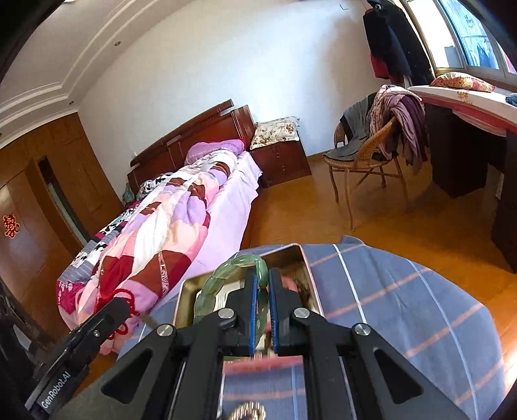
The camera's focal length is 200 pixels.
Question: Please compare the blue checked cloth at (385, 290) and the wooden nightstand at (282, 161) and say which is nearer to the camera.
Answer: the blue checked cloth

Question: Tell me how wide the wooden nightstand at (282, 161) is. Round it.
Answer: approx. 48 cm

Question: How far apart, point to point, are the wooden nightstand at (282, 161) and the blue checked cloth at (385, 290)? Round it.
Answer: approx. 186 cm

